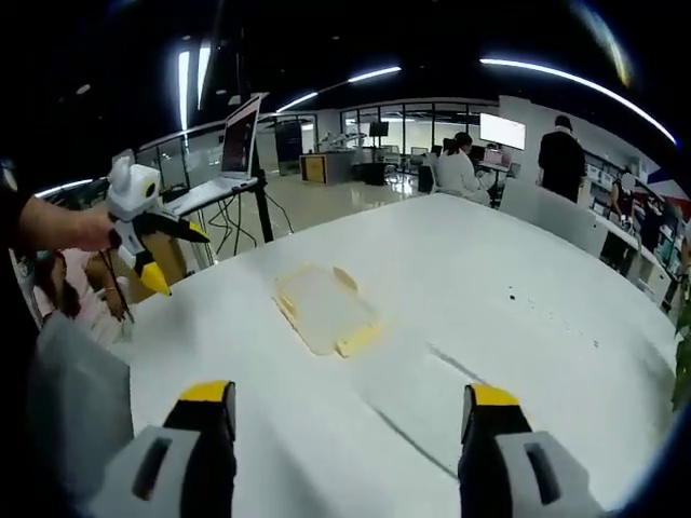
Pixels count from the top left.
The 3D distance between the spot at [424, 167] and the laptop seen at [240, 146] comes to 3.772 metres.
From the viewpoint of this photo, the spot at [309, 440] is 0.173 metres away.
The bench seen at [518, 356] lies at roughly 0.225 metres from the camera.
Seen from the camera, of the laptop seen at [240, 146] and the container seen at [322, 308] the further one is the laptop.
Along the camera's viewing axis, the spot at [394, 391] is 0.216 metres out.
